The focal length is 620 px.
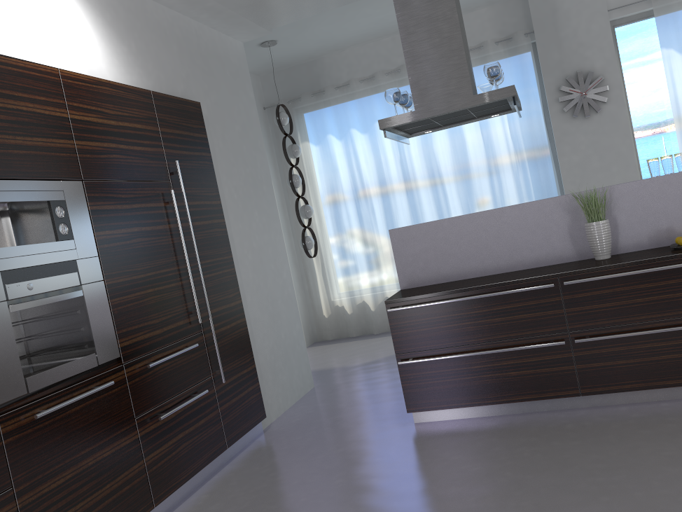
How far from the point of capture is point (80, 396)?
9.69ft

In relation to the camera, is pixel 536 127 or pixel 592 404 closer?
pixel 592 404

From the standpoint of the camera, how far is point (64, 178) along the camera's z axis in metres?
3.17

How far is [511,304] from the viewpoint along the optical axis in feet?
12.6

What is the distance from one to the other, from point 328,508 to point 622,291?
2.07 metres

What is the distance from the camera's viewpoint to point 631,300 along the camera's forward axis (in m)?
3.61

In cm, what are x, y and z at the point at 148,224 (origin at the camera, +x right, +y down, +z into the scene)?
(-116, -19, 375)

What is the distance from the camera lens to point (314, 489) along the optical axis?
3425mm

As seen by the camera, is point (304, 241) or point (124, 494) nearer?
point (124, 494)

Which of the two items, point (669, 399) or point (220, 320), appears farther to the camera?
point (220, 320)

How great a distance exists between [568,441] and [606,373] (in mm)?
570

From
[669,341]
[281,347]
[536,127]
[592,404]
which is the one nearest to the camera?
[669,341]

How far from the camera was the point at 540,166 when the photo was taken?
6896mm

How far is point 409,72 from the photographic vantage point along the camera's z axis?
4.41m

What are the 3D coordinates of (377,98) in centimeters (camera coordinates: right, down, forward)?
(43, -189, 744)

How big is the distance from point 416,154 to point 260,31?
2.61 m

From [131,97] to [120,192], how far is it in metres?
0.66

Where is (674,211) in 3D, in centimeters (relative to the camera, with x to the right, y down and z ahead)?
(211, -28, 391)

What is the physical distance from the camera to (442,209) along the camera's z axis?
24.0 ft

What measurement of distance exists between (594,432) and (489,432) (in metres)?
0.60

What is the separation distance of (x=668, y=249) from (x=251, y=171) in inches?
127

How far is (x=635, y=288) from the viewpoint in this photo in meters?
3.60

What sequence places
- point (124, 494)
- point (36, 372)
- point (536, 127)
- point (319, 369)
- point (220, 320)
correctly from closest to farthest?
1. point (36, 372)
2. point (124, 494)
3. point (220, 320)
4. point (319, 369)
5. point (536, 127)
